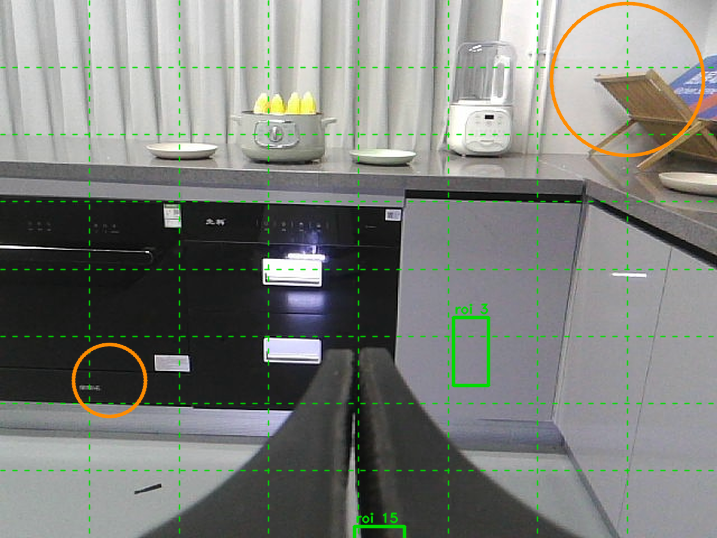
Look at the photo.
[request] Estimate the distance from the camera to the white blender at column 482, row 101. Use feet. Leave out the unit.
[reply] 6.0
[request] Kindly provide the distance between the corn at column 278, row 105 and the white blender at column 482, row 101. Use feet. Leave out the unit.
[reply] 2.2
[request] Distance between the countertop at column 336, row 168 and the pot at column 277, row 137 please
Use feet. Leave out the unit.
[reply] 0.6
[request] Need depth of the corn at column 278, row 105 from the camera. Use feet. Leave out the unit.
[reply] 5.4
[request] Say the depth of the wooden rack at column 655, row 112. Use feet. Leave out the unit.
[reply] 5.6
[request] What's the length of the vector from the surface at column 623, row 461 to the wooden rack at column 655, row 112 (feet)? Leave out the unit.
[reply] 3.5
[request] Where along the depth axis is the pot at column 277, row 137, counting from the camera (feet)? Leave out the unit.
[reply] 4.9
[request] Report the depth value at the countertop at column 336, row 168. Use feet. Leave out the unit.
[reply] 4.9
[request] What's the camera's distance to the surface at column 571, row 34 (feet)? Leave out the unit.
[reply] 6.3
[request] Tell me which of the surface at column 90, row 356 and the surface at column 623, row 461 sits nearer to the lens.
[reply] surface at column 623, row 461
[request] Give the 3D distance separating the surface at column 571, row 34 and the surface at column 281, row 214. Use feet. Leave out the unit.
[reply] 4.0
